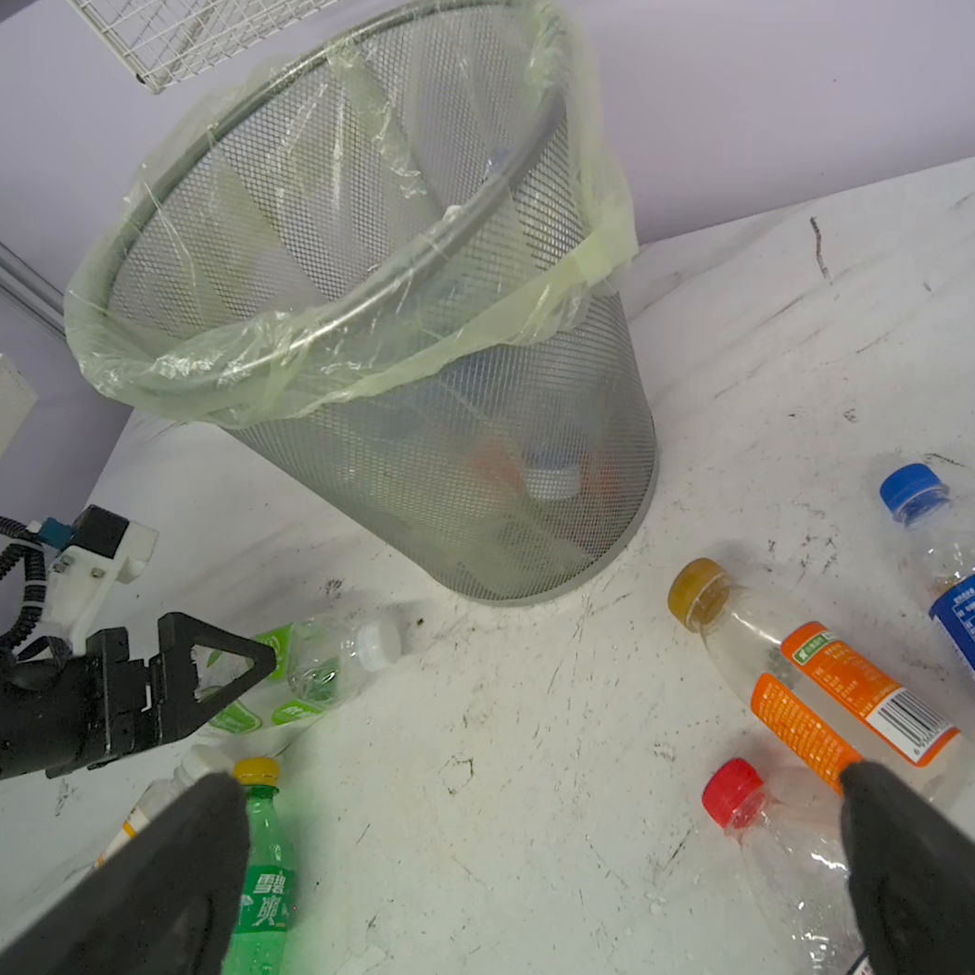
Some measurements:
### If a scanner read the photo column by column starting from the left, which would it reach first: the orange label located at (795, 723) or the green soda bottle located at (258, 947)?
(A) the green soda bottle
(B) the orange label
A

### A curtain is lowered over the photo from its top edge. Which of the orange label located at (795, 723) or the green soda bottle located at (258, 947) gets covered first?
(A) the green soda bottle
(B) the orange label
B

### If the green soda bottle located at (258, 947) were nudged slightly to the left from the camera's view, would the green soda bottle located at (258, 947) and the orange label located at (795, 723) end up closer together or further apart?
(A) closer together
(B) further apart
B

